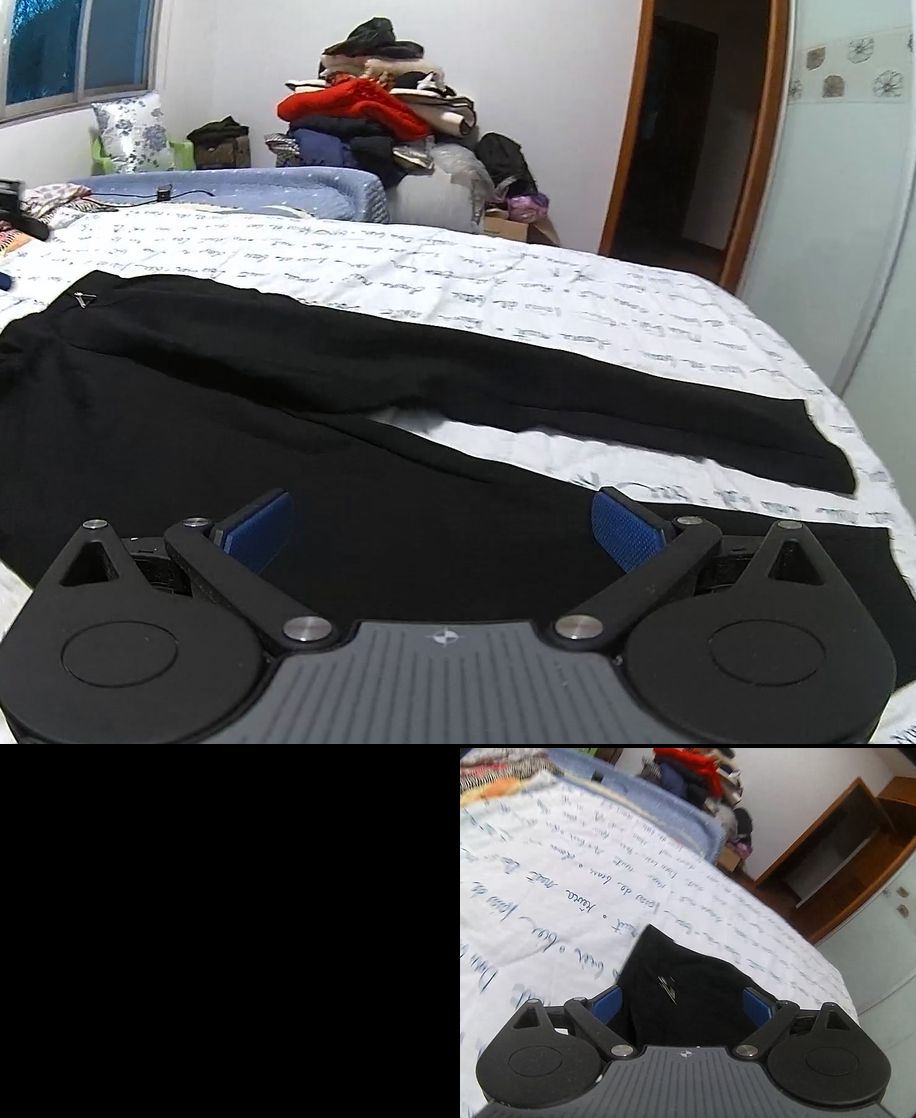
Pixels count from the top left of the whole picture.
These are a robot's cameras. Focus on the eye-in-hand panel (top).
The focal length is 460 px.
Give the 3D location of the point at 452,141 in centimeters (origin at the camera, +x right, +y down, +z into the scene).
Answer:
(-1.8, -113.1, 207.1)

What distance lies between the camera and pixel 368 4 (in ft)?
6.32

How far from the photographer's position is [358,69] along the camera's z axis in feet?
5.85

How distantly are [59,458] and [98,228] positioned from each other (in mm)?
699

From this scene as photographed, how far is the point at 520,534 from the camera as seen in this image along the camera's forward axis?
0.23 metres

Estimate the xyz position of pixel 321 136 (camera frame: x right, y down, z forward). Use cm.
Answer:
(-56.9, -99.7, 170.9)

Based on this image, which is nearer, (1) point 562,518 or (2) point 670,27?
(1) point 562,518

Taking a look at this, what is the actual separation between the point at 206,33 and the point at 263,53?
0.48 metres

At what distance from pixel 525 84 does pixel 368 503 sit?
2.42m

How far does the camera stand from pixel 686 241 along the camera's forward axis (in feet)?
10.54

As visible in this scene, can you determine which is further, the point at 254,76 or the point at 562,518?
the point at 254,76

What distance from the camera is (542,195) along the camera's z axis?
218.2 centimetres

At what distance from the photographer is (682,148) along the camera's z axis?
293.3 centimetres

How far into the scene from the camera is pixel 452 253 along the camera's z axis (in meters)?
0.63

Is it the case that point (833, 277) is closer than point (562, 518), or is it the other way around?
point (562, 518)

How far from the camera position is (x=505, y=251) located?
0.66 m

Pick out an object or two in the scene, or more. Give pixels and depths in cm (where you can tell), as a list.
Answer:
- pale wardrobe [851,156]
- wooden doorway [690,125]: 282.4 cm
- white lettered bedsheet [512,267]: 61.1 cm
- flowered pillow [132,132]: 167.4 cm
- blue blanket [264,187]: 111.0 cm

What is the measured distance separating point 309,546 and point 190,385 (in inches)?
6.68
